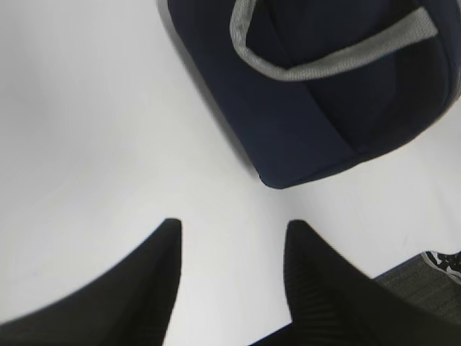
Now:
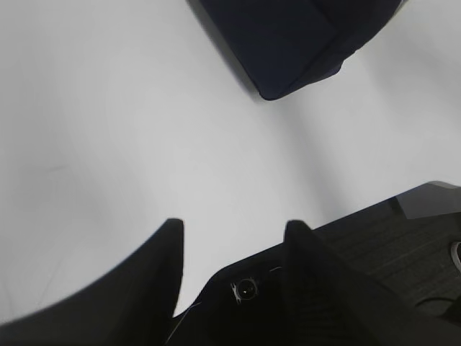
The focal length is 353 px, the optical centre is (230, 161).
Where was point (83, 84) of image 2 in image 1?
[63, 175]
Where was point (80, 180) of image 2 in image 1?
[64, 287]
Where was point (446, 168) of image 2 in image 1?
[436, 242]
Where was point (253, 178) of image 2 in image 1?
[246, 268]
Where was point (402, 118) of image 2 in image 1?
[398, 192]
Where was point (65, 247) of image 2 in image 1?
out of view
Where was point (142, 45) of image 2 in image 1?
[128, 122]
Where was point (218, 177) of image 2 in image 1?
[211, 271]
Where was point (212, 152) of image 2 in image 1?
[204, 243]
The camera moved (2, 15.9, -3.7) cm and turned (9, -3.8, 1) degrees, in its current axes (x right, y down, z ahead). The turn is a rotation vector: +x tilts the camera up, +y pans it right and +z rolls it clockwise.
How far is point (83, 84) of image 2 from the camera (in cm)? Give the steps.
Same point in image 1: (63, 175)
Lens distortion: small
With the camera's turn undone = (63, 175) rotated by (-9, 3.8, -1) degrees = (89, 233)
Disparity in y = 233 - 84 = 149 px
Pixels from centre = 233 - 161 = 72 px
Depth = (focal length × move down - pixels from centre × move ahead) / disparity = (353 × 15.9 - 72 × (-3.7)) / 149 = (5612.7 - (-266.4)) / 149 = 5879.1 / 149 = 39.5 cm
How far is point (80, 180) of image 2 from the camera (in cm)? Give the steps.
Same point in image 1: (64, 287)
Lens distortion: small
With the camera's turn undone = (64, 287) rotated by (-9, 3.8, -1) degrees = (84, 352)
Disparity in y = 352 - 180 = 172 px
Pixels from centre = 352 - 161 = 191 px
Depth = (focal length × move down - pixels from centre × move ahead) / disparity = (353 × 15.9 - 191 × (-3.7)) / 172 = (5612.7 - (-706.7)) / 172 = 6319.4 / 172 = 36.7 cm
